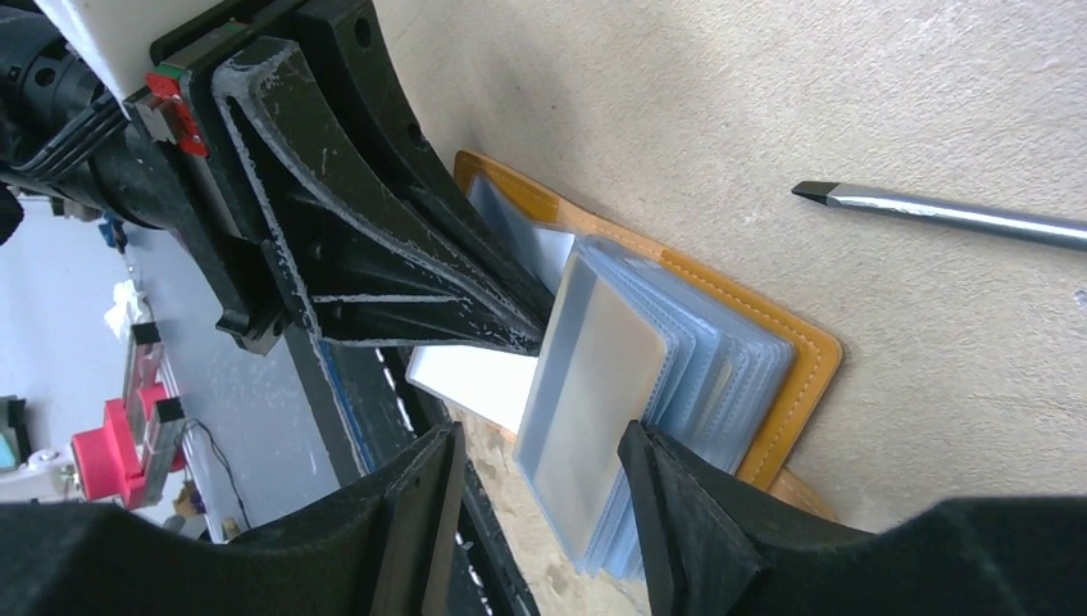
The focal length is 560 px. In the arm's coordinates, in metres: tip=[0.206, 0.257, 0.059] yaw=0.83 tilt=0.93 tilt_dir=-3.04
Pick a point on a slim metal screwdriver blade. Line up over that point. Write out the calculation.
Slim metal screwdriver blade: pixel (1047, 230)
Where the gripper would land: (600, 391)
Offset right in the image: about 0.091 m
Offset up in the image: about 0.052 m
Image right, in the arm's axes = (cos(yaw), sin(yaw)) = (cos(0.83), sin(0.83)) = (0.675, 0.738)
Image up, in the arm's axes = (-sin(yaw), cos(yaw)) = (-0.738, 0.675)
Move = offset right * image right + offset up * image up = 0.091 * (0.675, 0.738) + 0.052 * (-0.738, 0.675) = (0.023, 0.102) m
Goal = tip + move = (0.206, 0.257) + (0.023, 0.102) = (0.229, 0.359) m
Distance to move = sqrt(0.023^2 + 0.102^2) = 0.105 m
Lined up before moving (within 0.02 m)? 0.105 >= 0.02, so no
